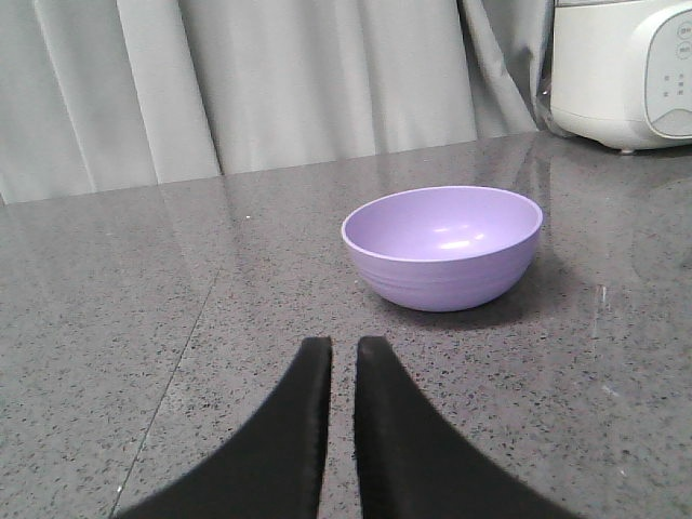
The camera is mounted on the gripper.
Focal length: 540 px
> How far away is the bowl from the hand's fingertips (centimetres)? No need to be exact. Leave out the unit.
30
